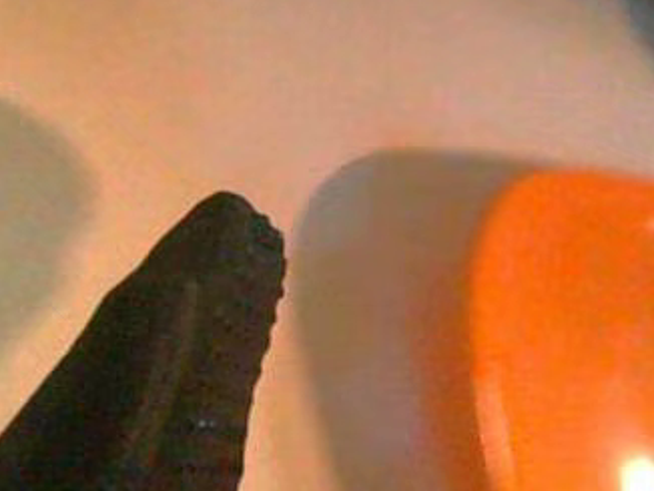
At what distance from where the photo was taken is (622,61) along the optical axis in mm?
333

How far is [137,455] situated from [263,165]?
13.3 centimetres

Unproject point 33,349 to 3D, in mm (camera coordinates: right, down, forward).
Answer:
(-49, 17, 144)

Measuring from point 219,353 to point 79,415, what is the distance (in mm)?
15

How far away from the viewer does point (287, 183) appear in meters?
0.19

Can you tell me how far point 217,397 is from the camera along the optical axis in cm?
7.7

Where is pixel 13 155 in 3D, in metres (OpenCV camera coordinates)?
(-0.061, -0.018, 0.165)

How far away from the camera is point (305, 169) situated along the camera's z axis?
0.645ft

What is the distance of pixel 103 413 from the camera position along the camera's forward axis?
66mm

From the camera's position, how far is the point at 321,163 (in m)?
0.20

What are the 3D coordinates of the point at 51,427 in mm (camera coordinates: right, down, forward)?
(-21, 14, 66)

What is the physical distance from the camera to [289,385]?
0.520 ft

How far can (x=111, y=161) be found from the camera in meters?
0.17

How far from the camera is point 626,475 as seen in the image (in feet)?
0.57

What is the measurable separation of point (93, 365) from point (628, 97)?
29.2cm

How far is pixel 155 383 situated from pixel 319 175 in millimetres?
134
